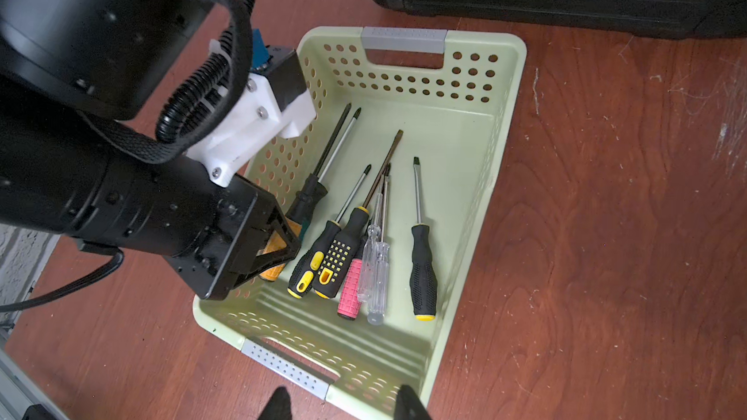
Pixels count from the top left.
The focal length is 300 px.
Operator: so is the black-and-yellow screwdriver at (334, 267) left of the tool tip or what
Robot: yes
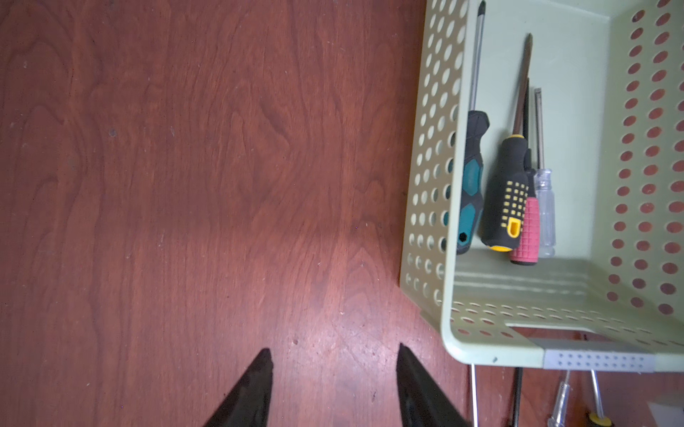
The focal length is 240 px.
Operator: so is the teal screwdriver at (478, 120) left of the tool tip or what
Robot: no
